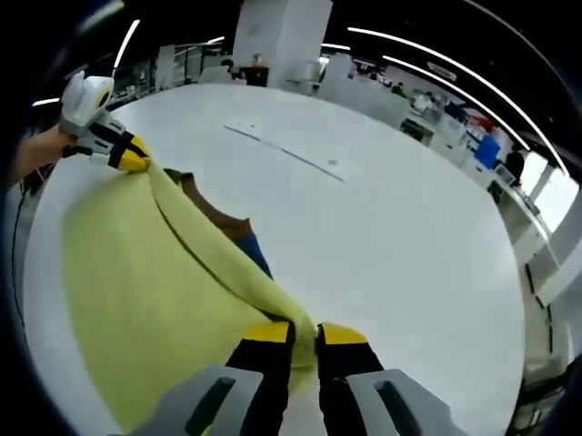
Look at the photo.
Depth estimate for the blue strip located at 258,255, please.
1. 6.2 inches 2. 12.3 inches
1.
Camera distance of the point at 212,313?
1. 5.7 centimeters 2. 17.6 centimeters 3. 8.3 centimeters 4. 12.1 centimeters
4.
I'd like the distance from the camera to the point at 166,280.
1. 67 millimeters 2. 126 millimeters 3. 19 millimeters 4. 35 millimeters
2.
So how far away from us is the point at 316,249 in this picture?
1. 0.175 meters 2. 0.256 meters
1.
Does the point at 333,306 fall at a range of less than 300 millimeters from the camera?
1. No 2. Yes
2.
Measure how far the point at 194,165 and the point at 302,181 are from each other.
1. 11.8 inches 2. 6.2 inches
2.
